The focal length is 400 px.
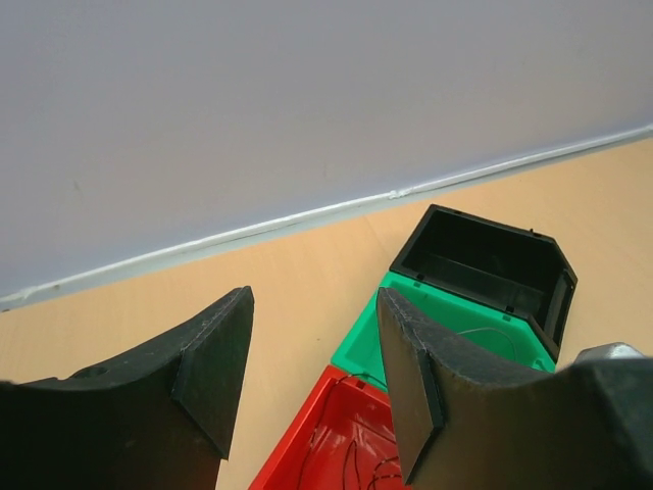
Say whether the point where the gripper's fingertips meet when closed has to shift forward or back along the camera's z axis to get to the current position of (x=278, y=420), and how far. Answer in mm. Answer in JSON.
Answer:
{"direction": "forward", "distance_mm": 248}

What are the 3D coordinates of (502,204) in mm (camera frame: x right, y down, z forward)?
(256, -68, 589)

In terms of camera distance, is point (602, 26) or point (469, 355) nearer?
point (469, 355)

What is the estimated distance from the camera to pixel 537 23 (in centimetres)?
49.8

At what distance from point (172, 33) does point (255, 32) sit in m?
0.080

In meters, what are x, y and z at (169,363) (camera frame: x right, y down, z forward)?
(-0.031, 0.022, 0.078)

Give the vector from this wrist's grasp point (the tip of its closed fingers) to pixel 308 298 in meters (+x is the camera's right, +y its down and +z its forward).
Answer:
(-0.020, 0.043, 0.344)

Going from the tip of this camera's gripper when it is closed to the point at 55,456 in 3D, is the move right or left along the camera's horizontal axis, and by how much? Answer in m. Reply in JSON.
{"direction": "left", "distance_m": 0.029}

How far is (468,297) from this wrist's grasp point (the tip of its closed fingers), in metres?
0.278

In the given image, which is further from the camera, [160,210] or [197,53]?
[160,210]

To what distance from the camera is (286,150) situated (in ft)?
1.692

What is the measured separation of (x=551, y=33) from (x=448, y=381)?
60.4cm

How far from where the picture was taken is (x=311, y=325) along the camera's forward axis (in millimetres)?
469

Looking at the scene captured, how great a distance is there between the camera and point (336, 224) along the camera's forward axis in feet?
1.901

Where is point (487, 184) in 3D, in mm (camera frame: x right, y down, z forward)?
(247, -104, 623)

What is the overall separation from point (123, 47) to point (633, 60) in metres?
0.693

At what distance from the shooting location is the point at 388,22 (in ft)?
1.436

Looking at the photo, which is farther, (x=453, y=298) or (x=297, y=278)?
(x=297, y=278)

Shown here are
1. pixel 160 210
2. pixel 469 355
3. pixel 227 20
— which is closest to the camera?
pixel 469 355

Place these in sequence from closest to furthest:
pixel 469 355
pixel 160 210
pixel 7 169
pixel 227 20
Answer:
1. pixel 469 355
2. pixel 227 20
3. pixel 7 169
4. pixel 160 210

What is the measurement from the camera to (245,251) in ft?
1.812

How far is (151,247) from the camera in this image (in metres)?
0.556

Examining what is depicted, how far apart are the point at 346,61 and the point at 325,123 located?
0.078 metres

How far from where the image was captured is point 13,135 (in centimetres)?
39.9

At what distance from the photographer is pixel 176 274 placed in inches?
20.92

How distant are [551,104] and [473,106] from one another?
0.142 m

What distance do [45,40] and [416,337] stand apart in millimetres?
429
